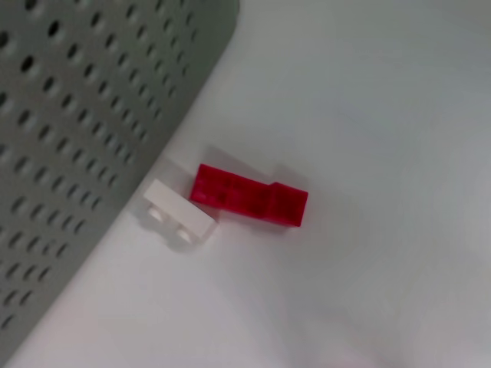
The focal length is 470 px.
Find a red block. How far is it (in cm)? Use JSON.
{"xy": [249, 196], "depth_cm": 19.7}
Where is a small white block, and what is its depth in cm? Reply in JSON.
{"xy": [180, 215], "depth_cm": 19.1}
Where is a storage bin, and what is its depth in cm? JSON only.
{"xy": [77, 115], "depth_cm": 13.1}
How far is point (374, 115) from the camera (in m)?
0.208
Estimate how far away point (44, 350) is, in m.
0.197
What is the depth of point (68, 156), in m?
0.138
